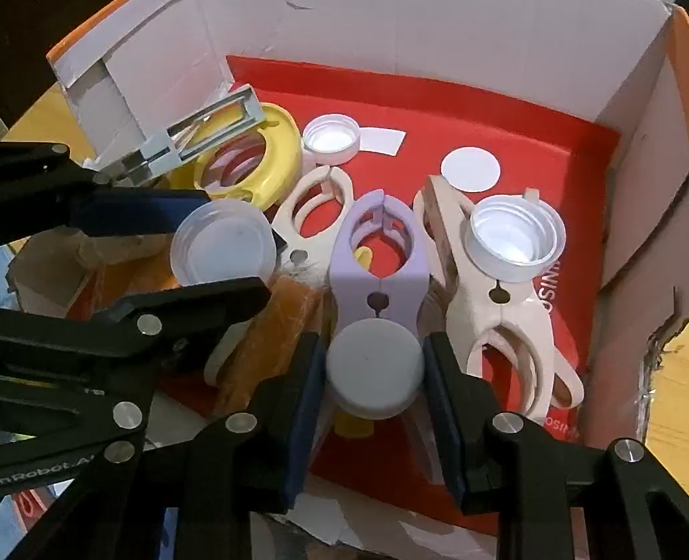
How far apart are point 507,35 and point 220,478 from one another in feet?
0.681

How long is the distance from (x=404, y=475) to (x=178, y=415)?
92 millimetres

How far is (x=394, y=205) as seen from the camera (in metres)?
0.166

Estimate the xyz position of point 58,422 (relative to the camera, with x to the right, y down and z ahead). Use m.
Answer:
(-0.063, 0.033, 0.070)

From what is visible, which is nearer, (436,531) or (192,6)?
(436,531)

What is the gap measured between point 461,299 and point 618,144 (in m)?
0.142

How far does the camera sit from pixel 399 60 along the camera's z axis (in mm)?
204

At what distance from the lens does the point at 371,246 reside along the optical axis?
0.178 m

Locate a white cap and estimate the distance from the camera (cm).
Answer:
[516,236], 13.3 cm

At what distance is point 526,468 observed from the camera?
6.4 cm

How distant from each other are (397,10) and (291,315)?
0.161m

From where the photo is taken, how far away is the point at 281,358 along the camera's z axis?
0.144 m

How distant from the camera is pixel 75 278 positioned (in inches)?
8.01

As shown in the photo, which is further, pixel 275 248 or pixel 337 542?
pixel 275 248

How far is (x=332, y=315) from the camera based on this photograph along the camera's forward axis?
144 millimetres

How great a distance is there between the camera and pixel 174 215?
14.8cm

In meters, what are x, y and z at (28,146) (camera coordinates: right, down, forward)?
(-0.124, -0.047, 0.117)

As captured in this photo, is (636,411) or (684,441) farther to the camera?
(684,441)
